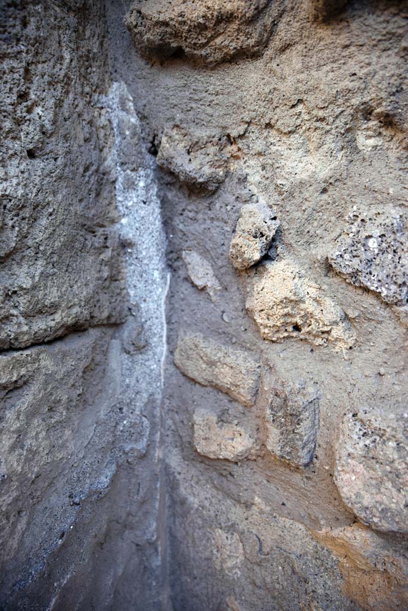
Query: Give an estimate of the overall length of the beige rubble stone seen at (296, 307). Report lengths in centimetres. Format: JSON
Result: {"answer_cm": 14.0}
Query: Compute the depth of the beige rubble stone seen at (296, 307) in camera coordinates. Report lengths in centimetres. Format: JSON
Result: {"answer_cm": 65.7}
